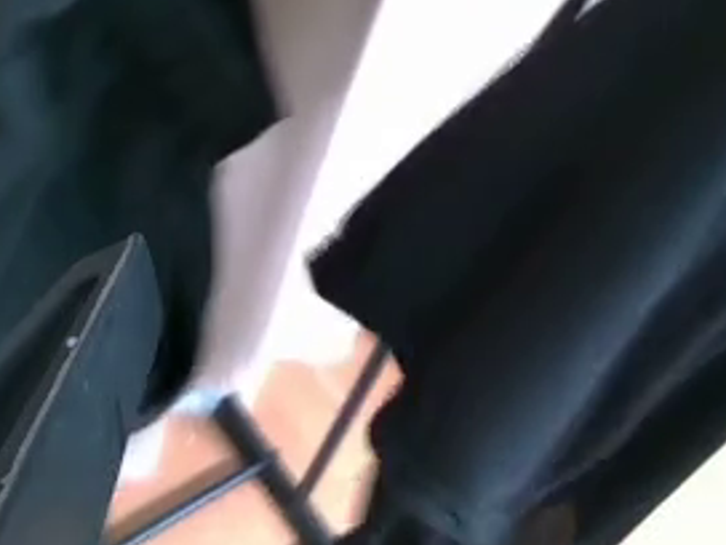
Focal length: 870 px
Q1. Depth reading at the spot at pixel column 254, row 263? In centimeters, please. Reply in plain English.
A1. The distance between the lens and the spot at pixel column 254, row 263 is 104.6 centimetres.

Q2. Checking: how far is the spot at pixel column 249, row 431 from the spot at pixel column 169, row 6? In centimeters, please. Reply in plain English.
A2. The straight-line distance between the spot at pixel column 249, row 431 and the spot at pixel column 169, row 6 is 108.7 centimetres.

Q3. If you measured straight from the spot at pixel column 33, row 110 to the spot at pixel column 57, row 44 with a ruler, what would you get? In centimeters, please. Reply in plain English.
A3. The Euclidean distance from the spot at pixel column 33, row 110 to the spot at pixel column 57, row 44 measures 3.0 centimetres.

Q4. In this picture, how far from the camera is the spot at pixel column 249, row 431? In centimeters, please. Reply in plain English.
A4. In this image, the depth of the spot at pixel column 249, row 431 is roughly 131.8 centimetres.

